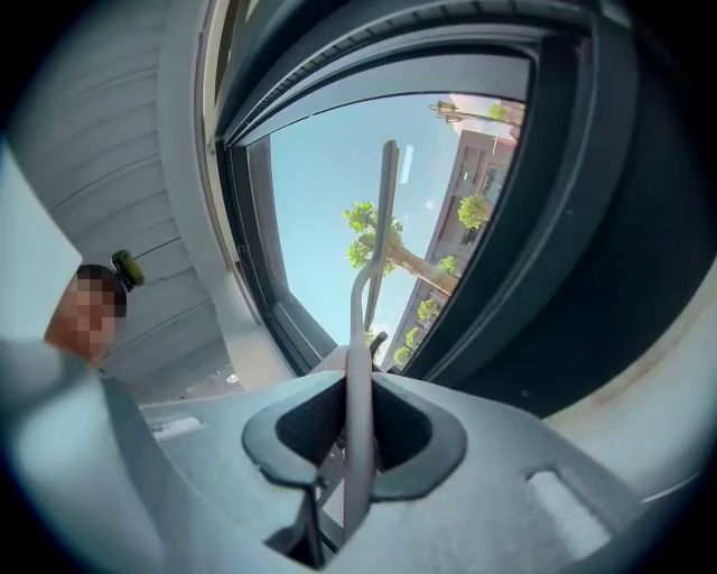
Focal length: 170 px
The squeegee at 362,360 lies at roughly 101 millimeters from the camera.
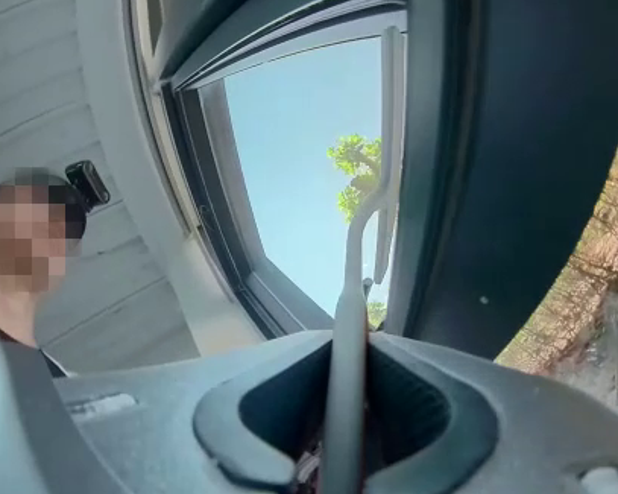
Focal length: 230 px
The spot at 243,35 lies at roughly 155 millimeters from the camera.
